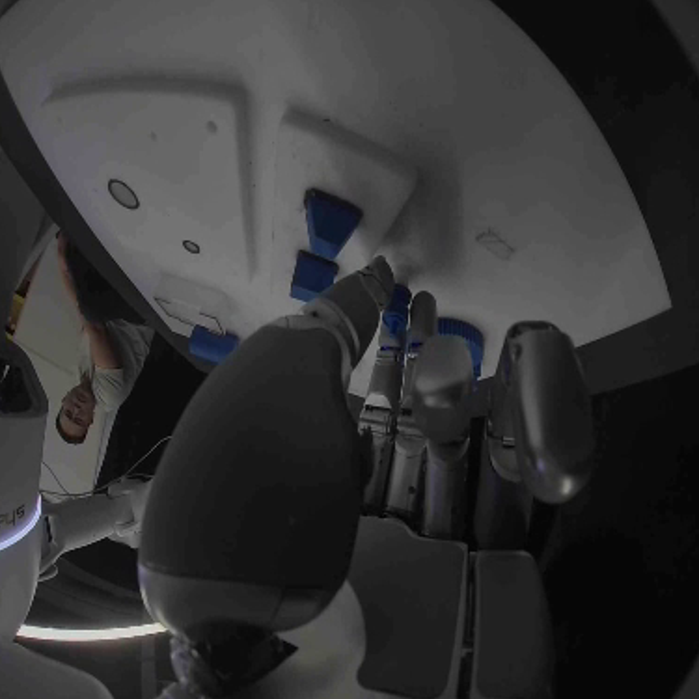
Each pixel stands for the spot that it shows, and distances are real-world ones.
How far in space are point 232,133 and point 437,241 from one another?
0.10 metres

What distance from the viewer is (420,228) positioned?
110mm

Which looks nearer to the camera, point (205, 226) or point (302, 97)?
point (302, 97)

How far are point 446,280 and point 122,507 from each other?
2.436 feet

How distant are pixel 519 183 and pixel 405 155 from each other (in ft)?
0.14

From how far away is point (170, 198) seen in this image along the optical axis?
103 mm

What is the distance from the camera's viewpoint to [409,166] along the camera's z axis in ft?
0.28

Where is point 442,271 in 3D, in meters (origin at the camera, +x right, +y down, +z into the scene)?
(0.050, -0.034, 0.129)

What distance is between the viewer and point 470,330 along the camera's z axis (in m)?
0.16

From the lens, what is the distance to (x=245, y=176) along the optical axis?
0.10 meters

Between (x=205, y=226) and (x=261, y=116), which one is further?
(x=205, y=226)

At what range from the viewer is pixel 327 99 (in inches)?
2.75

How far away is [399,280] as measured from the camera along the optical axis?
0.471ft

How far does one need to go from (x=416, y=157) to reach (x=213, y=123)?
75mm

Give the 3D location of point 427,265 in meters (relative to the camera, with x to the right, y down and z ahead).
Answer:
(0.041, -0.036, 0.129)

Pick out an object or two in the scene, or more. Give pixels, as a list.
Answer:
- board [256, 69]

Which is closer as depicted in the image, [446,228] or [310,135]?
[310,135]

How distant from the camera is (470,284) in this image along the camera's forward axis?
13.1cm
